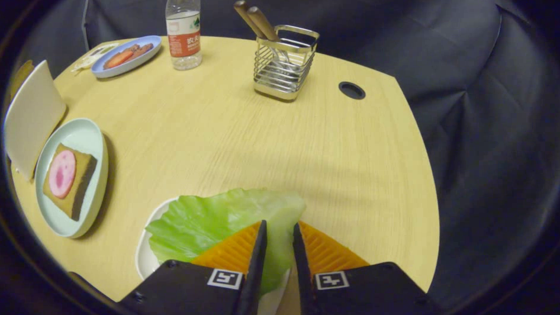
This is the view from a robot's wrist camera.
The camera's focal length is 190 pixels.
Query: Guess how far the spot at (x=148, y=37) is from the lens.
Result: Approx. 32.7 centimeters.
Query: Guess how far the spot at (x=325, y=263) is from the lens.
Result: Approx. 8.5 centimeters.
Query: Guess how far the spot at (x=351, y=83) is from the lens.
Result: Approx. 34.1 centimeters.
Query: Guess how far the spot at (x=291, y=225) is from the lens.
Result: Approx. 15.0 centimeters.
